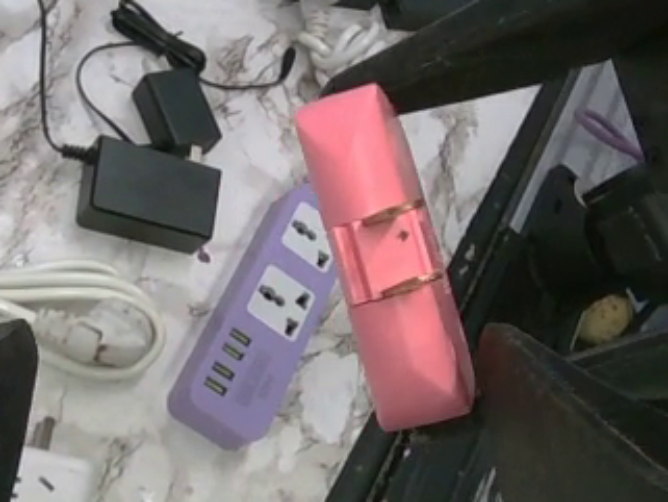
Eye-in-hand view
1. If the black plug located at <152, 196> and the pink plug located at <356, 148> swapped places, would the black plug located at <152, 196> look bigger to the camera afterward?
Yes.
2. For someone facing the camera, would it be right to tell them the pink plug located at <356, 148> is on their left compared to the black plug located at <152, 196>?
Yes.
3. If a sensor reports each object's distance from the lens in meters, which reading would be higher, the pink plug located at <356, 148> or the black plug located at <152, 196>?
The black plug.
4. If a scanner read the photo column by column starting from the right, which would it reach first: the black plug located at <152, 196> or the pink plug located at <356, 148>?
The pink plug.
